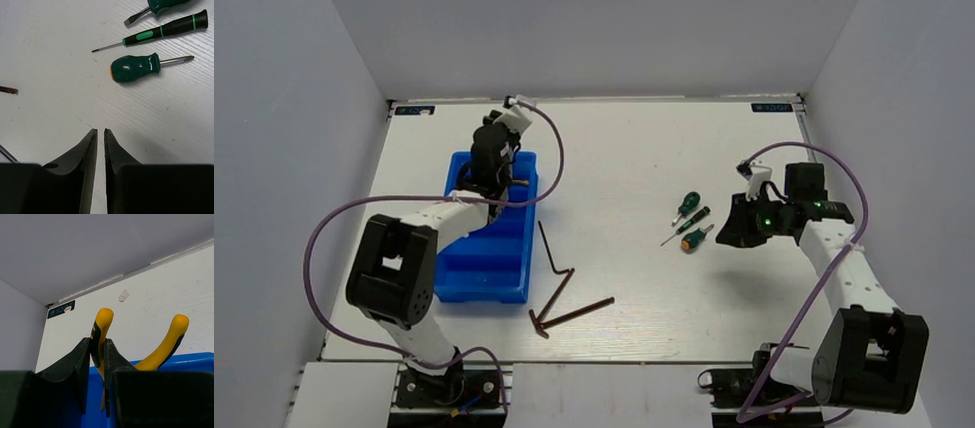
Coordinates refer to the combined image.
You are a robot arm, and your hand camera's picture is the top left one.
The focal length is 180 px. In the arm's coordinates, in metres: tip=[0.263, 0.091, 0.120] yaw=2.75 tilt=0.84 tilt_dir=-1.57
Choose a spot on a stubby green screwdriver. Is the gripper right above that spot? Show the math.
Stubby green screwdriver: at (135, 69)
Spot straight below the gripper: (134, 116)
Gap right in the picture ≈ 0.008 m
Gap up in the picture ≈ 0.060 m
Picture right, in the arm's axes = (cos(yaw), sin(yaw)) = (cos(2.75), sin(2.75)) = (-0.924, 0.382)
Picture up, in the arm's axes = (-sin(yaw), cos(yaw)) = (-0.382, -0.924)
Move = gap right * picture right + gap up * picture up = 0.008 * (-0.924, 0.382) + 0.060 * (-0.382, -0.924) = (-0.030, -0.052) m
Target = tip + move = (0.263, 0.091) + (-0.030, -0.052) = (0.233, 0.039) m
Distance to move = sqrt((-0.030)^2 + (-0.052)^2) = 0.060 m
Lined up (within 0.02 m)? 0.060 >= 0.02, so no
